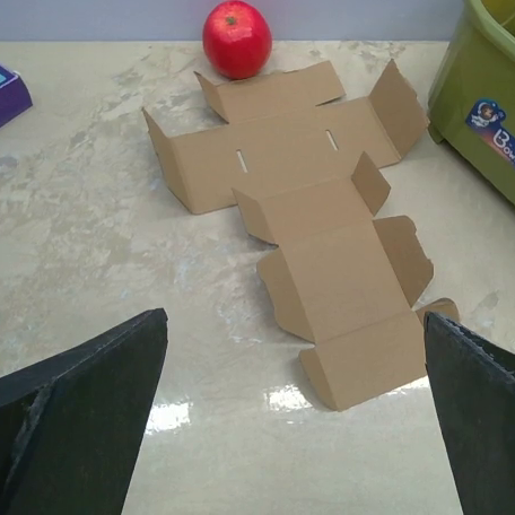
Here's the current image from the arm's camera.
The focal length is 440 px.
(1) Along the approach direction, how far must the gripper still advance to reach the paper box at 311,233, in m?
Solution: Looks like 0.225 metres.
